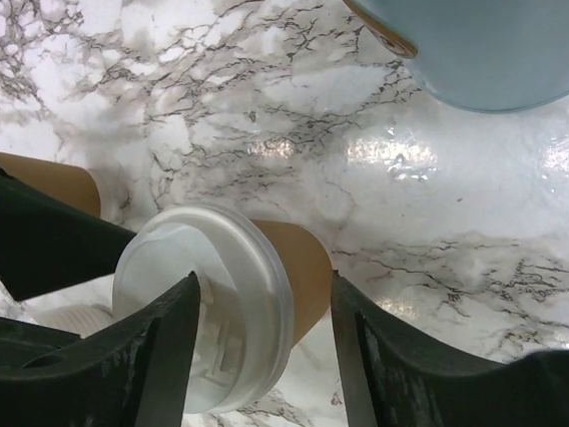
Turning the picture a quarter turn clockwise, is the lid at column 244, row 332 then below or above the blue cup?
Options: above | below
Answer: above
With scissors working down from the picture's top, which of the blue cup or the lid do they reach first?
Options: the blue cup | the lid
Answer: the blue cup
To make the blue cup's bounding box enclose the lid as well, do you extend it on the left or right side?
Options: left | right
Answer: left
